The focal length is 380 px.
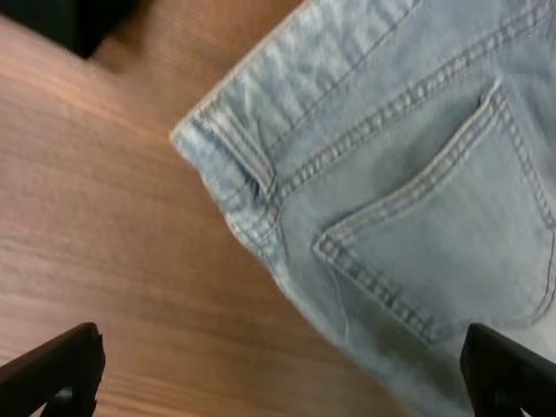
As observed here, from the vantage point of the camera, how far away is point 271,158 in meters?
0.193

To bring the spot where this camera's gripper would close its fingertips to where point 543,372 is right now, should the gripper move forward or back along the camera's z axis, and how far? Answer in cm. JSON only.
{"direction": "back", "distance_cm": 2.9}

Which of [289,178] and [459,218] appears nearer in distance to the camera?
[289,178]

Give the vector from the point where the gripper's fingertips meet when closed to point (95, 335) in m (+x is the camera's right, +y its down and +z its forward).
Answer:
(-0.046, -0.003, -0.002)

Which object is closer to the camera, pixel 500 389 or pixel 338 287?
pixel 500 389

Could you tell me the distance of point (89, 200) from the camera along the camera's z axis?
0.182 metres

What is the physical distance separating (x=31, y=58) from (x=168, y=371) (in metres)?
0.169

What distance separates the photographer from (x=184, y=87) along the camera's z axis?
17.9cm

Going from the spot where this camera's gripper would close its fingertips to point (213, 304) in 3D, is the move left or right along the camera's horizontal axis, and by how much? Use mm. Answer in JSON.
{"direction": "left", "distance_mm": 36}

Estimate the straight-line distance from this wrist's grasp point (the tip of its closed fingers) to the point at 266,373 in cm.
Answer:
14.0

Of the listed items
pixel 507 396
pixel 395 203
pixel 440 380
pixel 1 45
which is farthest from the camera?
pixel 440 380

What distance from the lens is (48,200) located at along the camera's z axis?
0.179 meters

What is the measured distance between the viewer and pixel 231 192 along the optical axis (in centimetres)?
19.4

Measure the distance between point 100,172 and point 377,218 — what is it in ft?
0.478

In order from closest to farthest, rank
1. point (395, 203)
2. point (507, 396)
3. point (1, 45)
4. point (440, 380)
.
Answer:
point (507, 396) < point (1, 45) < point (395, 203) < point (440, 380)

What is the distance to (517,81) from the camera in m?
0.209

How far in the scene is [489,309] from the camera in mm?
239

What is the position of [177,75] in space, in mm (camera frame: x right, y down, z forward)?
(-47, -62, 177)

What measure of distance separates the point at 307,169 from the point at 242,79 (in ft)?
0.182

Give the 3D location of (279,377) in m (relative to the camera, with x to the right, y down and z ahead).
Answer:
(0.001, 0.100, 0.222)

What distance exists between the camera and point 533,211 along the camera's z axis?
22.9 centimetres

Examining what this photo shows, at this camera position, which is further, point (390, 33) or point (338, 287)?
point (338, 287)

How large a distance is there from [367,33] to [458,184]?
0.326ft

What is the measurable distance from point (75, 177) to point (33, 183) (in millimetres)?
19

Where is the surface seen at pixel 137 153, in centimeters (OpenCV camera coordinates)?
(-6.7, -2.6, 18.1)

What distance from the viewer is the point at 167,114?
0.180m

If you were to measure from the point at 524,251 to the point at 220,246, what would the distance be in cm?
19.1
